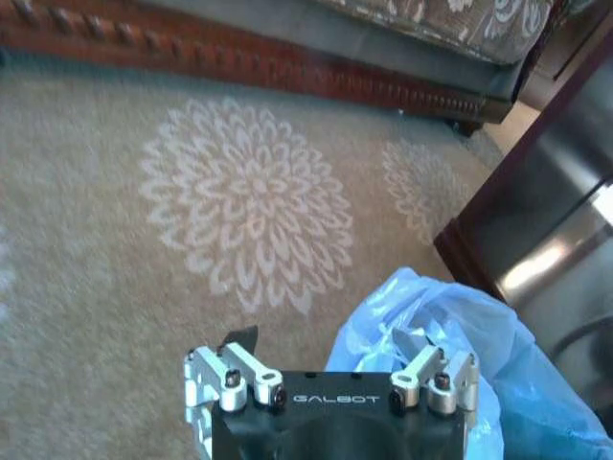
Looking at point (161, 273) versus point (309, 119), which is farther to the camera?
point (309, 119)

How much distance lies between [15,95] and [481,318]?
0.72 meters

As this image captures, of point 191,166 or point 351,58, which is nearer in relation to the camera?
point 191,166

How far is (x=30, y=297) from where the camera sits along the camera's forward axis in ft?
1.25

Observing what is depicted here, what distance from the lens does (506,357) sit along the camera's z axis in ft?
0.99

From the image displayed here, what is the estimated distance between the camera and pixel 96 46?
50.0 centimetres

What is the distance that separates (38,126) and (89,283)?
9.60 inches

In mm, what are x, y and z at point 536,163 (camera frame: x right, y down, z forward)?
(477, -111, 654)

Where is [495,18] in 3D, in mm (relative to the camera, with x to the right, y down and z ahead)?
(487, -426, 818)

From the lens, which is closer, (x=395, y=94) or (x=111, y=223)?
(x=111, y=223)

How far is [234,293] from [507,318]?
37.7 cm

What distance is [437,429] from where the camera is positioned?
111 millimetres

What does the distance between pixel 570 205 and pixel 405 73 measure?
1.609ft

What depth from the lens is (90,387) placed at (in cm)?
36.4

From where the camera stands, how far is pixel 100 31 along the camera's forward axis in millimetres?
490

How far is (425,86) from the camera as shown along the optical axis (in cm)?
98.4

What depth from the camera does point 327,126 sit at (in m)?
0.90
